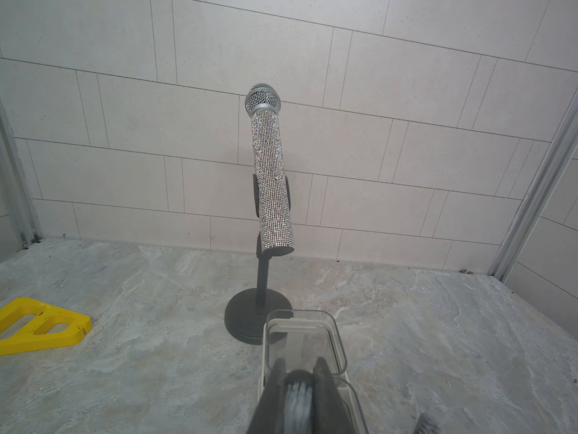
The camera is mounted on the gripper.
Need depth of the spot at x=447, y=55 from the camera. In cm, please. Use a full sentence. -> The spot at x=447, y=55 appears at a camera distance of 47.3 centimetres.
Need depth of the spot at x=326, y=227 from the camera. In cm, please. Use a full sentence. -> The spot at x=326, y=227 appears at a camera distance of 59.3 centimetres.
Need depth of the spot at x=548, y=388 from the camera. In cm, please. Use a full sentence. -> The spot at x=548, y=388 appears at a camera distance of 32.3 centimetres.
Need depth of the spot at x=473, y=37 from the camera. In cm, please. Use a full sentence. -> The spot at x=473, y=37 appears at a camera distance of 46.3 centimetres.
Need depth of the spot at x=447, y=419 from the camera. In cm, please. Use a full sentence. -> The spot at x=447, y=419 appears at a camera distance of 27.4 centimetres.
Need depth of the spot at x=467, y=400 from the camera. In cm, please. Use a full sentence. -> The spot at x=467, y=400 appears at a camera distance of 29.8 centimetres.
